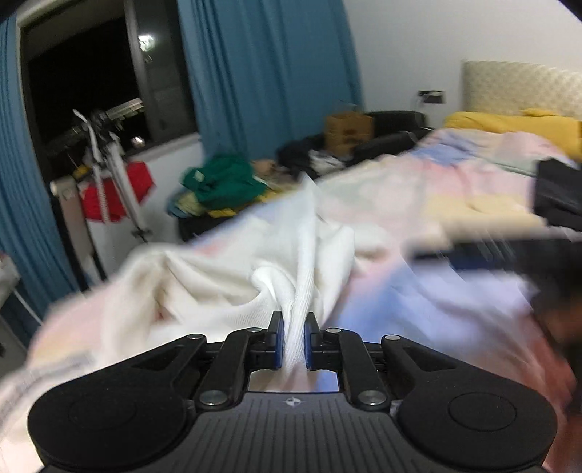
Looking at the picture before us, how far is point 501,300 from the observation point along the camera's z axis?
286 millimetres

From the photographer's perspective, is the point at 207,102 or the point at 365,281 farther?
the point at 207,102

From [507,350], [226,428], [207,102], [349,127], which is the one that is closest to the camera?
[226,428]

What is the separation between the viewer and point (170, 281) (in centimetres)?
40.3

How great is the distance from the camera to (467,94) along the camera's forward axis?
1.131 meters

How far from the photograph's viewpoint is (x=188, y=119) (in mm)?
1619

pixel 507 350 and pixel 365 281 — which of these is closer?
pixel 507 350

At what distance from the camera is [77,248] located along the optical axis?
81.4 centimetres

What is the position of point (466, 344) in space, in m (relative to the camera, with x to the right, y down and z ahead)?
(0.211, 0.108, 0.266)

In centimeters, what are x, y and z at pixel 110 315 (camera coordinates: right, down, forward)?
(-25.1, 8.4, 30.8)

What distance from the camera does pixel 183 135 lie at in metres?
1.547

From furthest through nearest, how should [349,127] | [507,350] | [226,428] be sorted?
[349,127]
[507,350]
[226,428]

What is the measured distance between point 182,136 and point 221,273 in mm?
1523

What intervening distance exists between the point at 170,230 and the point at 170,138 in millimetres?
613

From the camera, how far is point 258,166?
166.1cm

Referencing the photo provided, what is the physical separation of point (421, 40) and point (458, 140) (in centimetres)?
96.4

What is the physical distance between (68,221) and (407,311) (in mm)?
1095

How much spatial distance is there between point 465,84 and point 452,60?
205 mm

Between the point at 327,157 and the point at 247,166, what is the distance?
57.0cm

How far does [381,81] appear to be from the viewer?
1740mm

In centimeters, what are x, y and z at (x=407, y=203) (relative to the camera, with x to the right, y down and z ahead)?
(28.9, -12.8, 62.8)

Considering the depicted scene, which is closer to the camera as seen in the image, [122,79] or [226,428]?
[226,428]

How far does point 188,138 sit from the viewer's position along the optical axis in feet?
5.048
